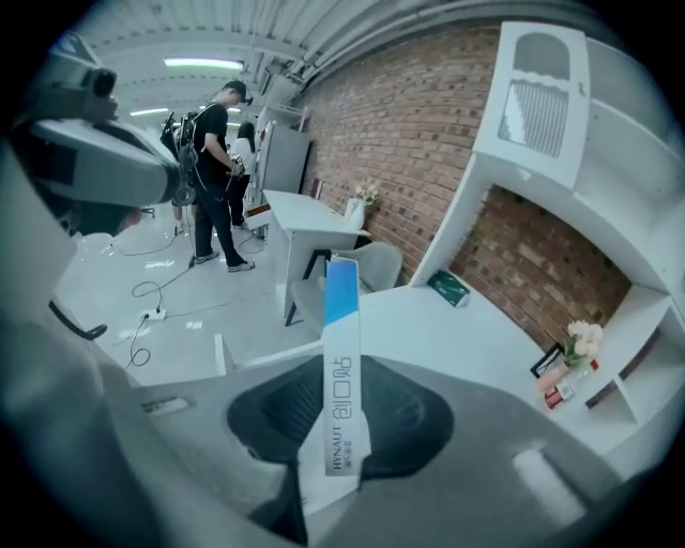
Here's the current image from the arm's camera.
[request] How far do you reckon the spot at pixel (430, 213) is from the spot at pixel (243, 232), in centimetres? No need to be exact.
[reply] approx. 250 centimetres
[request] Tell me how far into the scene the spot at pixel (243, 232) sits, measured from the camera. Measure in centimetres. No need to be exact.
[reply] approx. 224 centimetres
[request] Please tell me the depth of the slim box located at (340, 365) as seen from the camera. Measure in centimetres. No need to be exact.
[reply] approx. 9 centimetres
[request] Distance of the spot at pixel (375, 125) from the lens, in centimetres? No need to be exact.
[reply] approx. 100 centimetres
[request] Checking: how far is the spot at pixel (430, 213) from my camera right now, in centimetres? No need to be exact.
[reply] approx. 79 centimetres
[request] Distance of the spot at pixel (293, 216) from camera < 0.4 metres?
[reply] no
